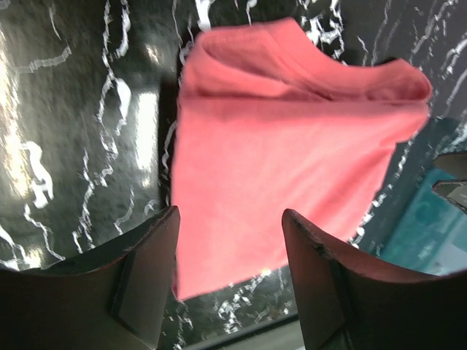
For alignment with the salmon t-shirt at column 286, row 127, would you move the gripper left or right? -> right
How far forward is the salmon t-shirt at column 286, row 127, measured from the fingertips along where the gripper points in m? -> 0.093 metres
